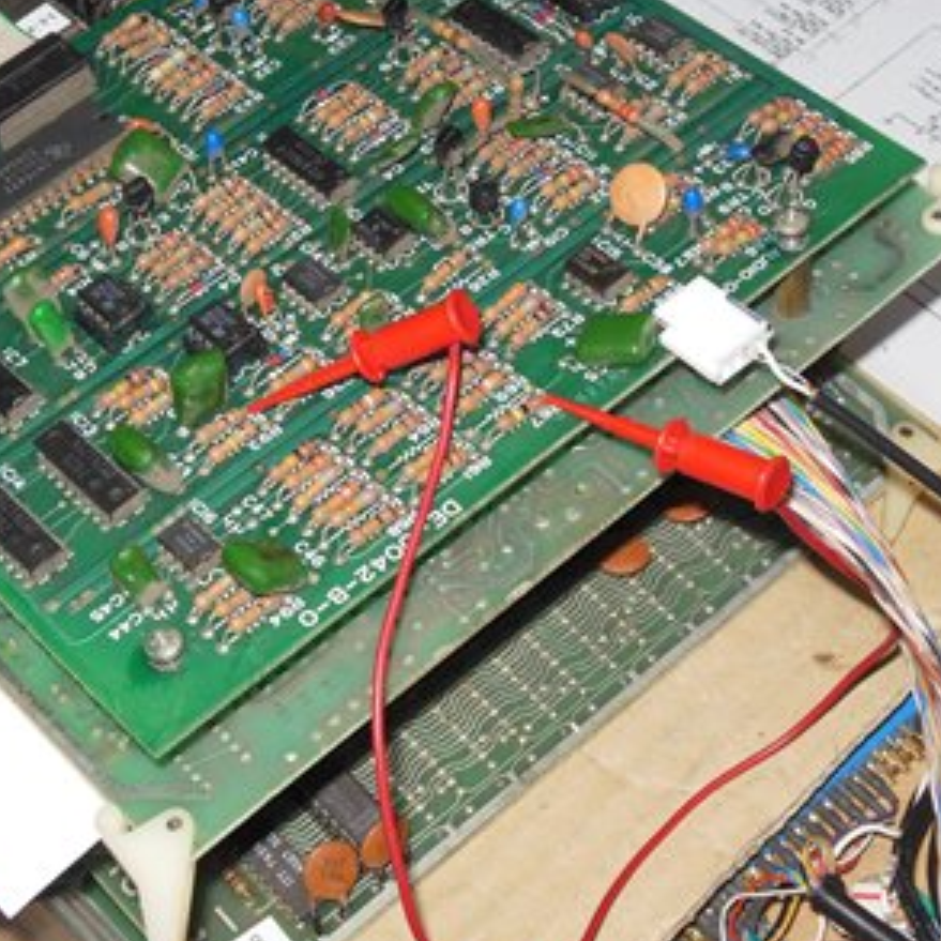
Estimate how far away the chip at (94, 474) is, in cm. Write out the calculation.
Opposite edges: (41, 432), (131, 511)
True size ≈ 1.9 cm
Size in the image = √((131 − 41)² + (511 − 432)²) = 120 px
Focal length ≈ 2080 px
Distance from the camera = focal length × true size / size in the image = 2080 × 1.9 / 120 = 32.9 cm
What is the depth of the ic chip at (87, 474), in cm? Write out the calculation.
Opposite edges: (43, 431), (131, 509)
True size ≈ 1.9 cm
Size in the image = √((131 − 43)² + (509 − 431)²) = 118 px
Distance from the camera = focal length × true size / size in the image = 2080 × 1.9 / 118 = 33.5 cm
